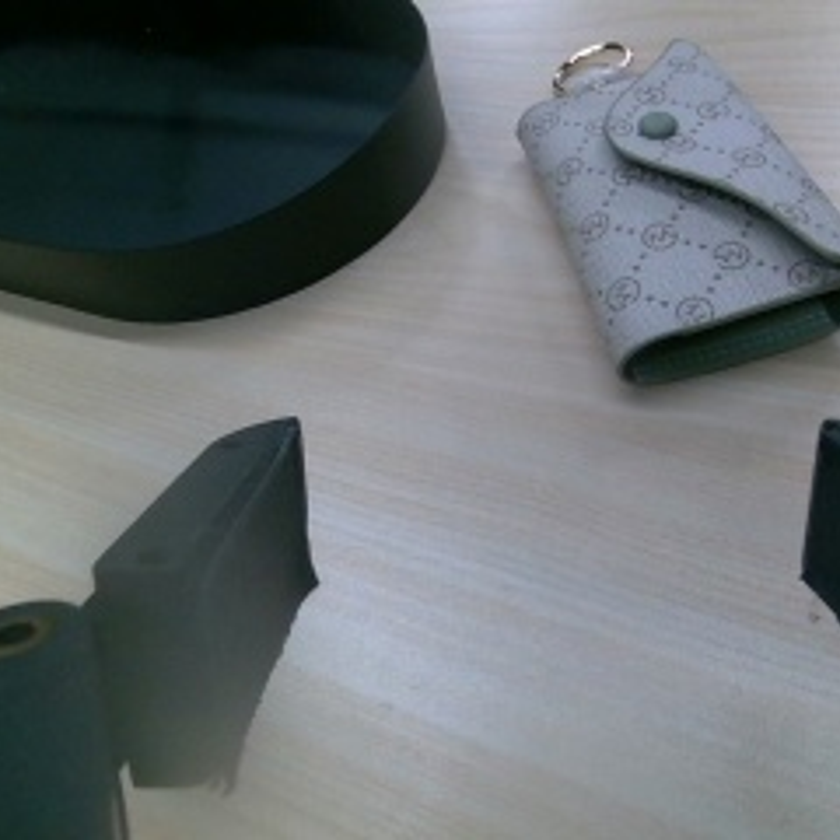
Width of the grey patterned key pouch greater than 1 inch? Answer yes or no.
yes

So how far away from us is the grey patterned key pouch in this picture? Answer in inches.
7.0 inches

